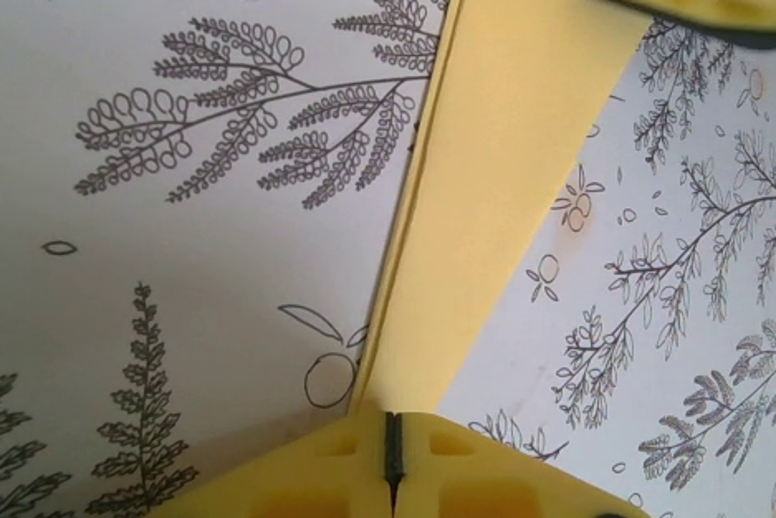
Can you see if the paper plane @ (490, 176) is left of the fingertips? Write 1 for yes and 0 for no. 0
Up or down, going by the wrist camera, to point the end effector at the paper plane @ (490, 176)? Up
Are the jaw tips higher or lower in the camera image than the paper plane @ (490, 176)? Lower
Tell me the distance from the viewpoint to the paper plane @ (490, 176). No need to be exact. Approximately 4 inches
